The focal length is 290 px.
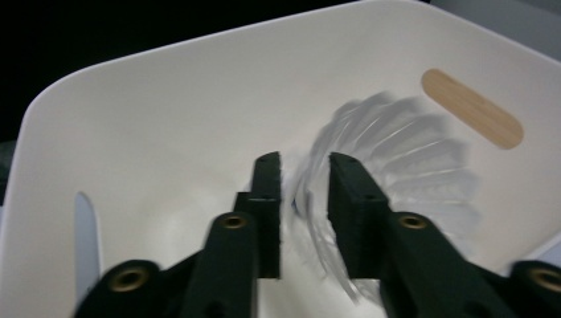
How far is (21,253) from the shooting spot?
0.318 feet

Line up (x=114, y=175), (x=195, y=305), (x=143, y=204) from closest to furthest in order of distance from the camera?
(x=195, y=305)
(x=114, y=175)
(x=143, y=204)

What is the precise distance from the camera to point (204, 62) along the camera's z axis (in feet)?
0.619

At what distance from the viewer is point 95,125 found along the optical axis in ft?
0.569

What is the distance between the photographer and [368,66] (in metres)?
0.250

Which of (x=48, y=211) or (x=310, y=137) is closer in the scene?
(x=48, y=211)

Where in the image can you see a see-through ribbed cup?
[397,179]

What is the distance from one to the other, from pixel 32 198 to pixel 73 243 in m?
0.027

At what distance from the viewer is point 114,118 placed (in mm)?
181

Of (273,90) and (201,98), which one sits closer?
(201,98)

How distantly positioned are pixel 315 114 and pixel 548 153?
0.165 meters

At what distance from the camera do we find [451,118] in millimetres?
221

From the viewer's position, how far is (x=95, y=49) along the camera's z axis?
61.6 centimetres

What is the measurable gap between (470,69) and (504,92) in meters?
0.027

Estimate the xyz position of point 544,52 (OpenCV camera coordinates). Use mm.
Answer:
(962, -386, 1041)

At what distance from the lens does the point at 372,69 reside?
252 millimetres

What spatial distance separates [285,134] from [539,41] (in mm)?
1281

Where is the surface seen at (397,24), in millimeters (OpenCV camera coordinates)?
(92, -105, 224)
